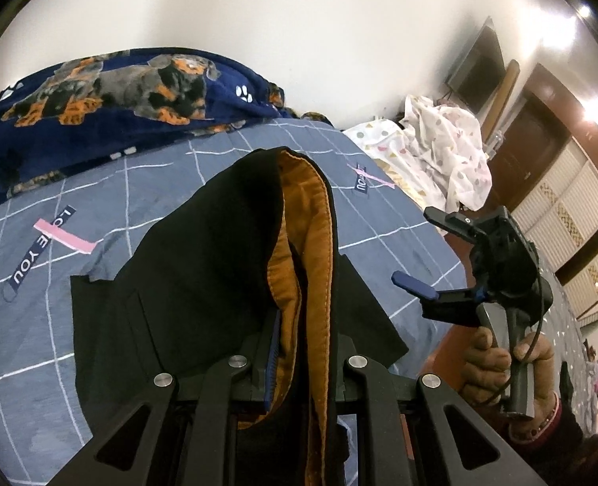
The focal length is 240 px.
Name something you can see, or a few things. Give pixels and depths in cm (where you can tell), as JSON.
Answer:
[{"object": "navy blanket", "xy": [109, 98]}, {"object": "white dotted cloth", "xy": [442, 149], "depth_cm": 83.3}, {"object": "black pants", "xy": [200, 268], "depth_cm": 11.9}]

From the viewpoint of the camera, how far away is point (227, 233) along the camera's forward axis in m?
0.12

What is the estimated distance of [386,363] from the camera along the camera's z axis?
10.18 inches

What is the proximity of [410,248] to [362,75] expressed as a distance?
689mm

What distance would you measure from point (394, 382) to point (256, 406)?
0.05 metres

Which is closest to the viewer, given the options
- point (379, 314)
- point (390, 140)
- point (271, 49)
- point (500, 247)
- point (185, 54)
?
point (500, 247)

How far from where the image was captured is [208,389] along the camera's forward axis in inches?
2.37

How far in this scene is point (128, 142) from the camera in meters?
0.30

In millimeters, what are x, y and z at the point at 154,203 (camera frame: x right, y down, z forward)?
(-196, -55, 288)

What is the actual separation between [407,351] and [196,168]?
1.360 ft

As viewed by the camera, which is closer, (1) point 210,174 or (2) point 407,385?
(2) point 407,385

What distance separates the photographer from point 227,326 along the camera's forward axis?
115mm

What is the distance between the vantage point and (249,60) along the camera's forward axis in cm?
48.7

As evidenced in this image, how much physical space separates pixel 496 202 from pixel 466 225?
12.679ft

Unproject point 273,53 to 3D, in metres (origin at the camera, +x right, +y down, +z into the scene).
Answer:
(-0.066, -0.507, 0.503)

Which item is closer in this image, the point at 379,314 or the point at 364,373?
the point at 364,373

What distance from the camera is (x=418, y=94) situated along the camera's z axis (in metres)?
0.97

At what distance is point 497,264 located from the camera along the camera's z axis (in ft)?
0.54
